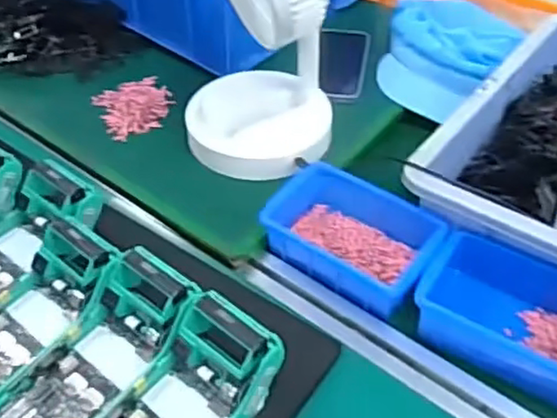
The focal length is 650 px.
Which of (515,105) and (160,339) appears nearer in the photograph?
(160,339)

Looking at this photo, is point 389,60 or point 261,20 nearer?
point 261,20

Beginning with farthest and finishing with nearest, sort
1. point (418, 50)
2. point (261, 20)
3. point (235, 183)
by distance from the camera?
point (418, 50) → point (235, 183) → point (261, 20)

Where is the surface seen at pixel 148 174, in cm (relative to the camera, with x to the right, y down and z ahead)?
(-13.9, -3.7, 69.3)

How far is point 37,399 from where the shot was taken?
1.631ft

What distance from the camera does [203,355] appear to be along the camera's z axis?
502mm

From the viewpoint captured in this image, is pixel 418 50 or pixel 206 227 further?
pixel 418 50

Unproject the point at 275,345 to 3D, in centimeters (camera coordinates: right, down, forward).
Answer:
(-0.3, 9.8, 48.2)

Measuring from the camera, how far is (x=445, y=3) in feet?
2.813

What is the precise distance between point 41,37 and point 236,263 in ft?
1.412

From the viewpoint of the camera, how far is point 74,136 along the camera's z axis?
2.358 ft

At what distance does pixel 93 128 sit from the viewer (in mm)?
730

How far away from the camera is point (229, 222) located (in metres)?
0.643

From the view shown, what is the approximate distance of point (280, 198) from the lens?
24.11 inches

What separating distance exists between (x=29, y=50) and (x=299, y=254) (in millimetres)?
468

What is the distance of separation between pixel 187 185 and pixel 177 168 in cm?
2.8

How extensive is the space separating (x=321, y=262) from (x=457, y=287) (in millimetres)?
127

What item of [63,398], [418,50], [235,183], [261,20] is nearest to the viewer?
[63,398]

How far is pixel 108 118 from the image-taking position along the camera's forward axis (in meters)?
0.736

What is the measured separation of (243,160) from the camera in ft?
2.214

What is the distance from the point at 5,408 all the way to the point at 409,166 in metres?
0.389

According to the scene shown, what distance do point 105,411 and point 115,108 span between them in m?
0.376

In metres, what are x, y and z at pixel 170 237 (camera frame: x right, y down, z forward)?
(-0.105, 0.027, 0.628)
